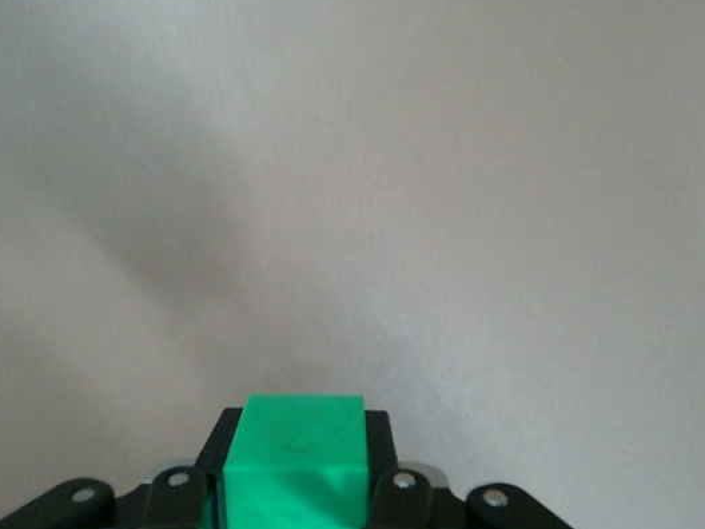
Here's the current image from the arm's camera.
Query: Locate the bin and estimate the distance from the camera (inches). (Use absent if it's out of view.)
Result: absent
